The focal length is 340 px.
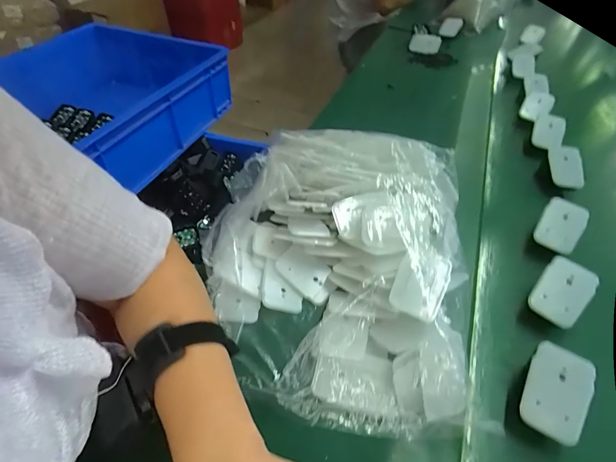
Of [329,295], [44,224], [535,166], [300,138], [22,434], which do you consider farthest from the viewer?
[535,166]

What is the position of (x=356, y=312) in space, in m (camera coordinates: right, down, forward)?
(0.047, 0.079, 0.327)

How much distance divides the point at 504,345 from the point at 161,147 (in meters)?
0.687

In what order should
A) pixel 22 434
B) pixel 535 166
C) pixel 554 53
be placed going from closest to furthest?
pixel 22 434
pixel 535 166
pixel 554 53

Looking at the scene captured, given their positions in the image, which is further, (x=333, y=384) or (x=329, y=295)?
(x=329, y=295)

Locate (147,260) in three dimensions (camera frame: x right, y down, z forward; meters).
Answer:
(-0.126, 0.023, 0.266)

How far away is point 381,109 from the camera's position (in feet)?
3.189

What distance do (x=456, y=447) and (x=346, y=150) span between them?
1.035 feet

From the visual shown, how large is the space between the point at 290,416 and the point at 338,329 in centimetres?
8.2

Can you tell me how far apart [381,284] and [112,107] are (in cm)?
87.8

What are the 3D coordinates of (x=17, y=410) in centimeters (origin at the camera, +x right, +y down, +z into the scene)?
(-13.2, 8.2, 15.4)

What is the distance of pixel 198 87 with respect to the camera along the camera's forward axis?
2.334ft

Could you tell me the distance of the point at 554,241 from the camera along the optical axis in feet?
1.279

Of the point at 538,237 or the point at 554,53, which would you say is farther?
the point at 554,53

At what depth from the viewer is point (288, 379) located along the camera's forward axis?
0.879ft

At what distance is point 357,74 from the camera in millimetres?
869

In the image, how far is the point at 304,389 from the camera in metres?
0.281

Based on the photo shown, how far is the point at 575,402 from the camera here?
0.266 meters

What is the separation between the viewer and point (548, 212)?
0.399 metres

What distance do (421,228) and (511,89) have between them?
50.5 centimetres

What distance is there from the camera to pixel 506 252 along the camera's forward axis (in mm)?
434

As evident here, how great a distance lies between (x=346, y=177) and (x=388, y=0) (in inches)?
32.79
